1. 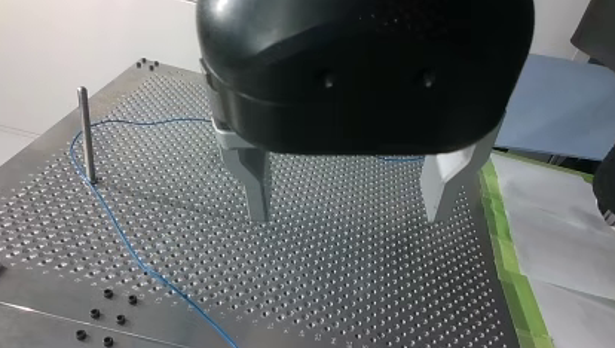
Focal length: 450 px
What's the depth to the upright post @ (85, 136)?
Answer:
About 65.4 centimetres.
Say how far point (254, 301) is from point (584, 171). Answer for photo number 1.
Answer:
About 99.1 centimetres.
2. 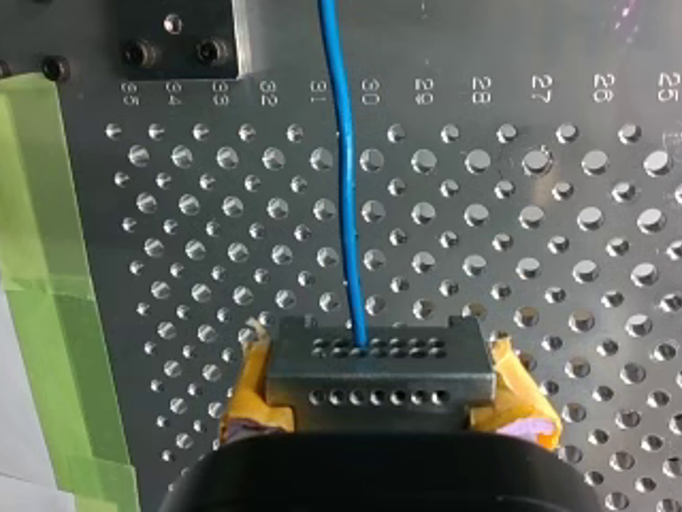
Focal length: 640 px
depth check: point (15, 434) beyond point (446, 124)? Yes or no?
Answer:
Yes.
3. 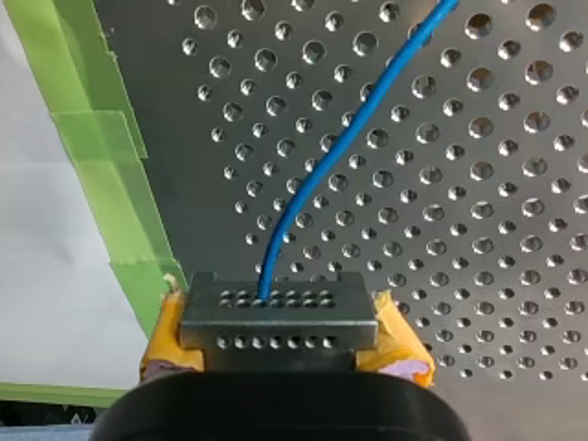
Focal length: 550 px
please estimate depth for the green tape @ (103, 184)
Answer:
About 28.6 centimetres.
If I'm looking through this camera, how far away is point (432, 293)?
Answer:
About 28.6 centimetres.
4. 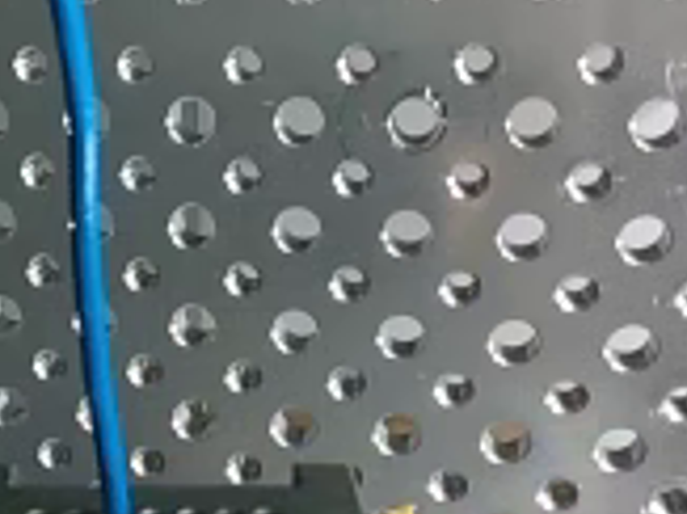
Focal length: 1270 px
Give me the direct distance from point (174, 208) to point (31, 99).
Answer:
About 3.4 centimetres.
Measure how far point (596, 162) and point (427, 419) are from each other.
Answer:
About 5.6 centimetres.
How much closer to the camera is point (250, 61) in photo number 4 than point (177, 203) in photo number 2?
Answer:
4.1 centimetres.
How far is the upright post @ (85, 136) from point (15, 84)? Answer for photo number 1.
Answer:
About 134.6 centimetres.
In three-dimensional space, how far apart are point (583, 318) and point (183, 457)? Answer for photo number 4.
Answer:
About 8.1 centimetres.
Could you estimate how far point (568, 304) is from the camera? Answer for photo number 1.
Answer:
About 69.3 centimetres.
